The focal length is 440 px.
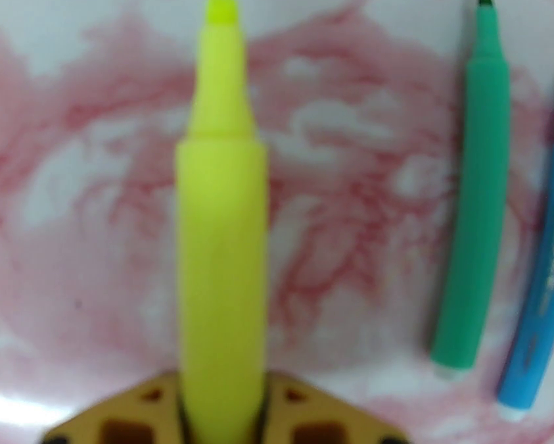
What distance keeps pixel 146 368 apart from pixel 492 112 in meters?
0.125

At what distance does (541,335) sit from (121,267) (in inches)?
5.32

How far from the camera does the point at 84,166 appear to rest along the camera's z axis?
0.113 meters

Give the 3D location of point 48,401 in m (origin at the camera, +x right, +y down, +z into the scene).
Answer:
(-0.070, 0.060, 0.117)

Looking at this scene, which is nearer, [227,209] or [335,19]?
[227,209]

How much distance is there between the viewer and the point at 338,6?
11.8 cm

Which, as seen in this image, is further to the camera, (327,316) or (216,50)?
(327,316)

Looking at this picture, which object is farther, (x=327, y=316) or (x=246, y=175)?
(x=327, y=316)

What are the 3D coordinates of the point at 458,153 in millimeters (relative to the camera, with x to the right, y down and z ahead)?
(57, -20, 126)

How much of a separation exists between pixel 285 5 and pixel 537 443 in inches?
7.85

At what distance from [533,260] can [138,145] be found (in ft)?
0.442

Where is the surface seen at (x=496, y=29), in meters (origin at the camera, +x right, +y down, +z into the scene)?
(0.072, -0.058, 0.115)

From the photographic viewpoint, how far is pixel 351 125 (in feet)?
0.398

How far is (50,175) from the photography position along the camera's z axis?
0.367 ft

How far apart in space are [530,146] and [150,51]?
0.127 meters

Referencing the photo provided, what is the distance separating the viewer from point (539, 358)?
0.399 ft

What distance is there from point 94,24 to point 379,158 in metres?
0.091

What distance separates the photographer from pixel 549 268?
124 mm

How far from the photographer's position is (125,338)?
0.118 meters

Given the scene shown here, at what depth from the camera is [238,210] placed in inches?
2.90

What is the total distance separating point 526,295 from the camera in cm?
13.4
